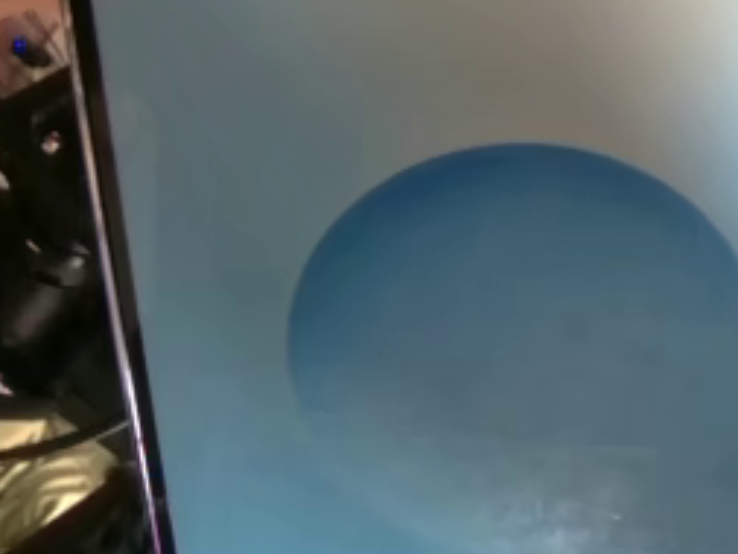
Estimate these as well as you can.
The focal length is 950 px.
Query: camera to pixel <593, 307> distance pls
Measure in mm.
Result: About 79 mm from the camera.
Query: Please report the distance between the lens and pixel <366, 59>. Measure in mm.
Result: About 73 mm.
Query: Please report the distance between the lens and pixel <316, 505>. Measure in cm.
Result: 9.0 cm or so.
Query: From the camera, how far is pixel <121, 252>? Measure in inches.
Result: Its depth is about 3.3 in.
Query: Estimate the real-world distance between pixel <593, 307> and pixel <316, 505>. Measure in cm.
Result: The distance is about 3.2 cm.
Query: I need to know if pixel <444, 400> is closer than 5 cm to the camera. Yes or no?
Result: No.
